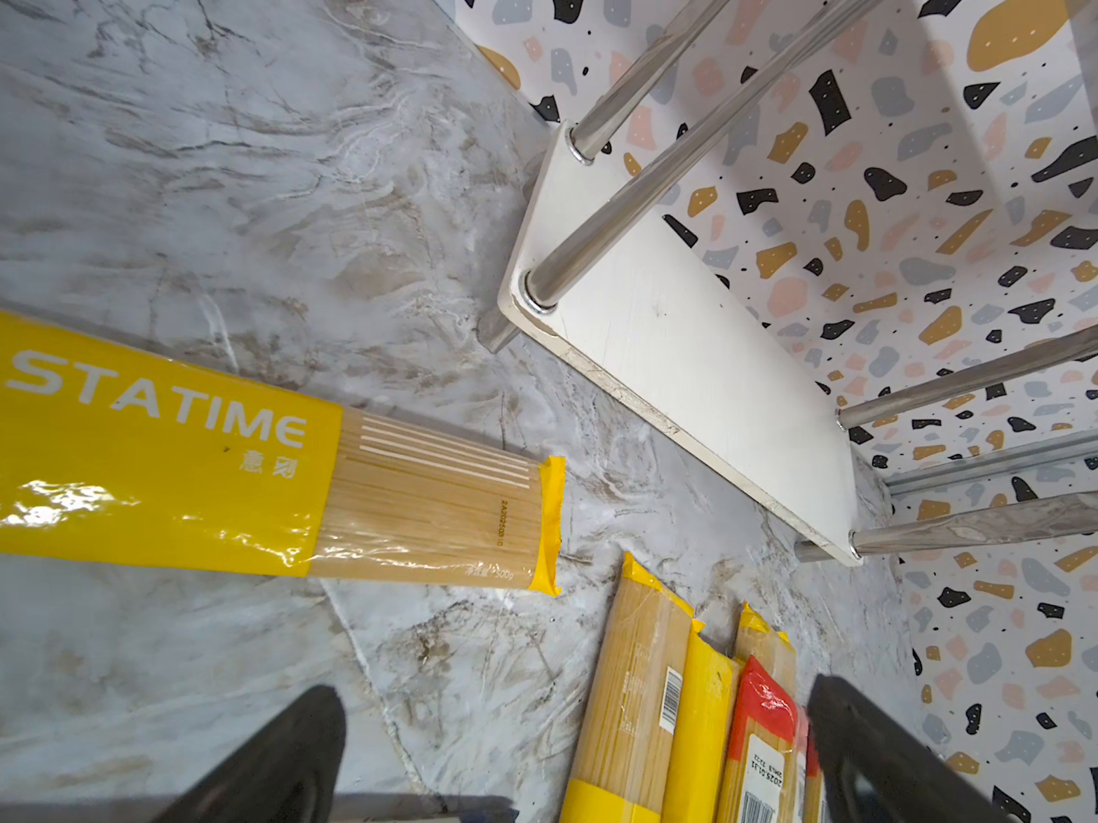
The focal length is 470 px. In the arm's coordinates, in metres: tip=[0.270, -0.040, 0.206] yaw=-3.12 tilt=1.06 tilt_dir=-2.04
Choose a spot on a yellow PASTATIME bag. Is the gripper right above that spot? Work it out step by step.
Yellow PASTATIME bag: pixel (205, 466)
Spot straight below the gripper: (314, 688)
Offset right in the picture: about -0.066 m
Offset up in the picture: about 0.084 m
Picture right, in the arm's axes = (cos(yaw), sin(yaw)) = (cos(-3.12), sin(-3.12)) = (-1.000, -0.022)
Picture up, in the arm's axes = (-sin(yaw), cos(yaw)) = (0.022, -1.000)
Move = offset right * picture right + offset up * picture up = -0.066 * (-1.000, -0.022) + 0.084 * (0.022, -1.000) = (0.068, -0.083) m
Target = tip + move = (0.270, -0.040) + (0.068, -0.083) = (0.338, -0.123) m
Distance to move = sqrt(0.068^2 + (-0.083)^2) = 0.107 m
Lined up (within 0.02 m)? 0.107 >= 0.02, so no
